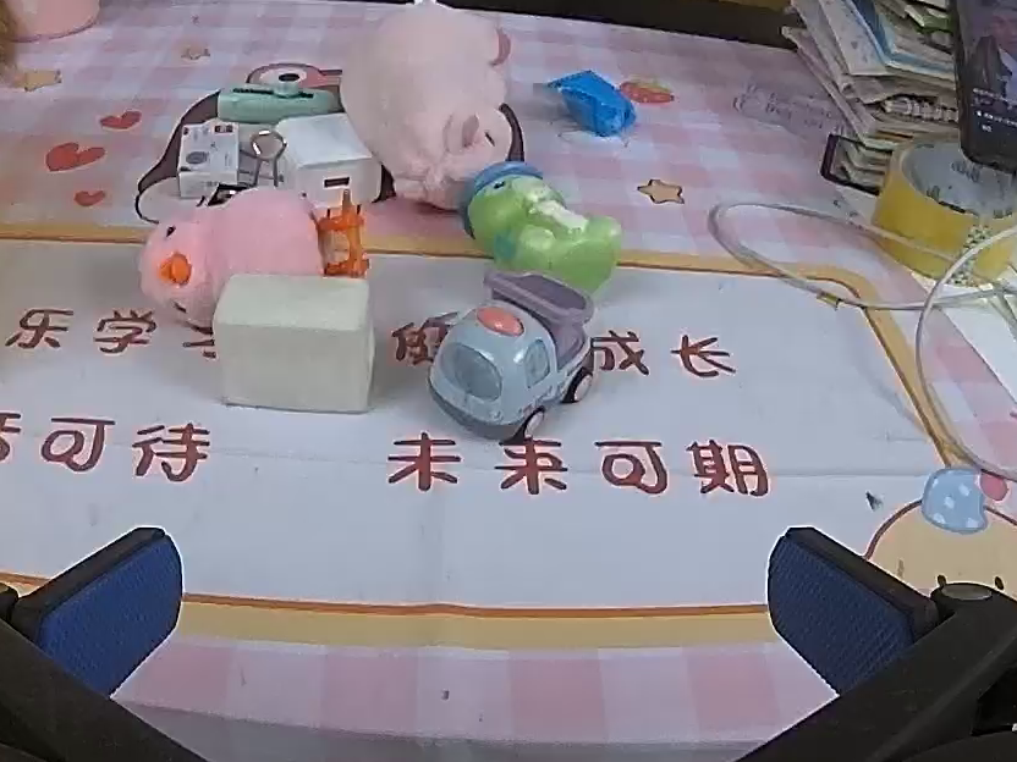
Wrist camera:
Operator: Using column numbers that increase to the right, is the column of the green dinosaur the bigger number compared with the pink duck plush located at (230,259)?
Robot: yes
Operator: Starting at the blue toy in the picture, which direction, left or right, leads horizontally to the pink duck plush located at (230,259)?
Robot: left
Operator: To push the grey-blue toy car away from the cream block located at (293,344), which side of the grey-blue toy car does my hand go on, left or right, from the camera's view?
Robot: left
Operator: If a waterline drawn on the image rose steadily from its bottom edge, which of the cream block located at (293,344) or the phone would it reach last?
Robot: the phone
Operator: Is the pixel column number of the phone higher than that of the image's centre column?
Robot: yes
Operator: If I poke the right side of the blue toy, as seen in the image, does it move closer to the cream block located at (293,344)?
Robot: yes
